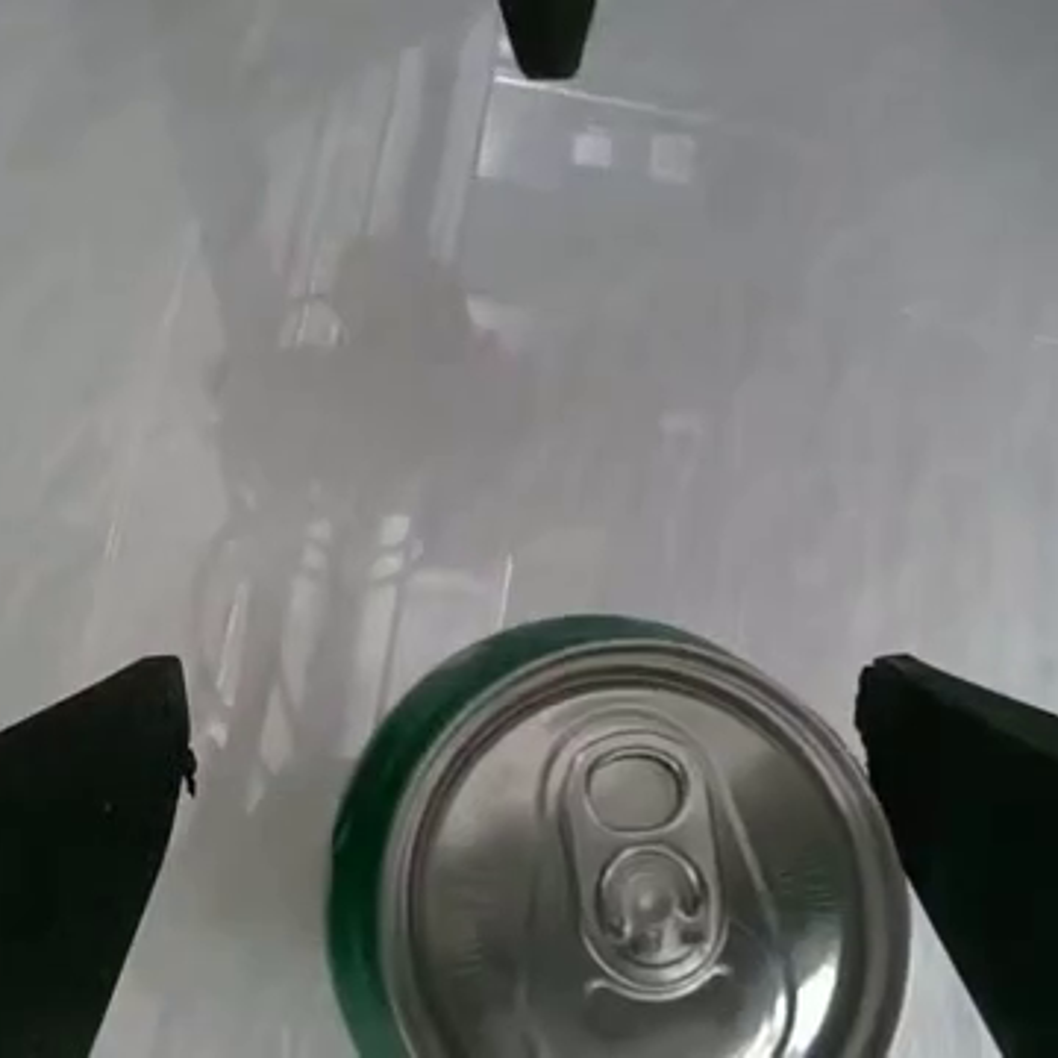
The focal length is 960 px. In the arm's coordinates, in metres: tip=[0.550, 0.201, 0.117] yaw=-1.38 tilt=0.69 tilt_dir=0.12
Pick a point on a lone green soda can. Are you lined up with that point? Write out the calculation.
Lone green soda can: pixel (615, 856)
Where the gripper would land if it went straight down: (528, 700)
Gap right in the image ≈ 0.010 m
Gap up in the image ≈ -0.018 m
Image right, in the arm's axes = (cos(yaw), sin(yaw)) = (cos(-1.38), sin(-1.38)) = (0.190, -0.982)
Image up, in the arm's axes = (-sin(yaw), cos(yaw)) = (0.982, 0.190)
Move = gap right · image right + gap up · image up = 0.010 · (0.190, -0.982) + (-0.018) · (0.982, 0.190) = (-0.016, -0.013) m
New position = tip + move = (0.550, 0.201) + (-0.016, -0.013) = (0.534, 0.188) m
Distance to move = √((-0.016)² + (-0.013)²) = 0.021 m
Lined up (within 0.02 m)? 0.021 ≥ 0.02, so no
